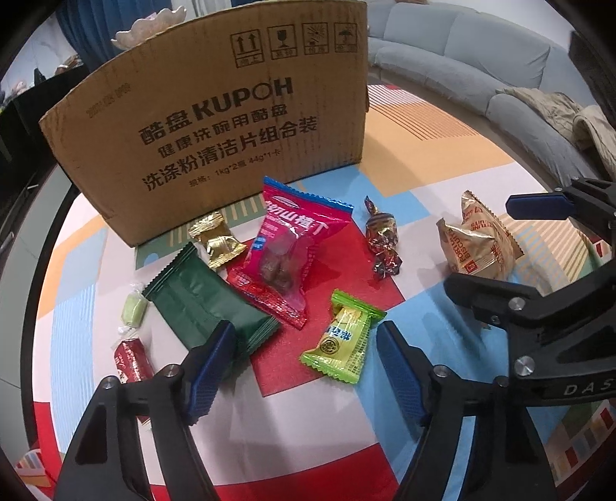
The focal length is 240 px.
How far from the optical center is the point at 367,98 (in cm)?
14.9

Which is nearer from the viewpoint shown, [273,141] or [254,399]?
[254,399]

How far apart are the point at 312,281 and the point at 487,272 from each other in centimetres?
10.6

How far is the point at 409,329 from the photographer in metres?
0.123

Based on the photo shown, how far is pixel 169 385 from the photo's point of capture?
0.063 meters

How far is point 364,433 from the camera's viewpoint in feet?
0.314

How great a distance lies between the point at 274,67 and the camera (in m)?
0.108

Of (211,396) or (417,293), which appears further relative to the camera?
(417,293)

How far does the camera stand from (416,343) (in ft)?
0.387

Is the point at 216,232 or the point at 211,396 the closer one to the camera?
the point at 211,396

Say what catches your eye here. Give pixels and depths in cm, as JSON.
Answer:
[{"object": "lime-green candy packet", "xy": [343, 339], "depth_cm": 11.1}, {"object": "pink hawthorn bag", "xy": [289, 254], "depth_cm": 12.4}, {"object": "cardboard box", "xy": [216, 127], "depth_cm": 12.9}, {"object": "dark green wrapper", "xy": [204, 301], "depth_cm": 13.5}]

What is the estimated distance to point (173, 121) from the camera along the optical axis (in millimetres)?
111

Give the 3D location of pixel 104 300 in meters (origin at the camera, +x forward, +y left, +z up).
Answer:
(0.154, 0.182, -0.034)

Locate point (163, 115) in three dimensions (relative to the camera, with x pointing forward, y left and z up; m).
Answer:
(0.105, 0.086, 0.089)

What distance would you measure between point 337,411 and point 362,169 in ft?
0.630

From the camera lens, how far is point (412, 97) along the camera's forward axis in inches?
12.57

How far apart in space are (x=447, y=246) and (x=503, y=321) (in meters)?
0.060

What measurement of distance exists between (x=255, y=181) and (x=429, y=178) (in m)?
0.157
